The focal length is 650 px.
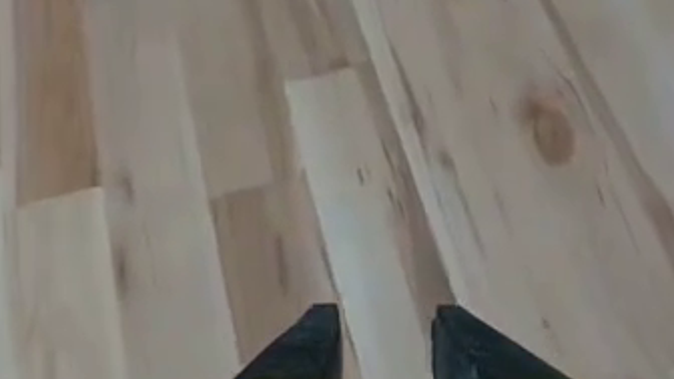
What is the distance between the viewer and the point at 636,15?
31.9cm

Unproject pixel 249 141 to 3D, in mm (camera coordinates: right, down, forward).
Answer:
(-39, -21, 294)

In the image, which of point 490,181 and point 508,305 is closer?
point 508,305

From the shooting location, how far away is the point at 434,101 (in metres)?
0.30

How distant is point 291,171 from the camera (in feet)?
0.94

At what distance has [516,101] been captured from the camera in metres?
0.30

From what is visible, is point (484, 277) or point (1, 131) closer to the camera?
point (484, 277)

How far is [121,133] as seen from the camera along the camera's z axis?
0.975 ft

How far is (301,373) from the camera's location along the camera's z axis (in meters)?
0.08

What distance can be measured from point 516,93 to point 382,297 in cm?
11.6

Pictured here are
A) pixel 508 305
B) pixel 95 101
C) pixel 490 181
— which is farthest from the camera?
pixel 95 101

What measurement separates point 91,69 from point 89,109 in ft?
0.07

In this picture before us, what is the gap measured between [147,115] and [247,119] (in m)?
0.05

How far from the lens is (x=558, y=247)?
0.27 meters

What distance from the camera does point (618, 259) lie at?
0.864ft

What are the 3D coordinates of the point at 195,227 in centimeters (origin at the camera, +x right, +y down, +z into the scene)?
(-6.0, 1.6, 27.5)

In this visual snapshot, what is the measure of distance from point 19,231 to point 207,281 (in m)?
0.09

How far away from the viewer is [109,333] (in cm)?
25.6

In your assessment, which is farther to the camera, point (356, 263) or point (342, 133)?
point (342, 133)

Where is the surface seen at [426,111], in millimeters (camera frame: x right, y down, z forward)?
(40, -35, 298)

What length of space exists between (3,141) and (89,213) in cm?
5.9

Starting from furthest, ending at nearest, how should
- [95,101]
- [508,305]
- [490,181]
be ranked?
[95,101] > [490,181] > [508,305]

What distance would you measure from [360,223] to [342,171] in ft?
0.09
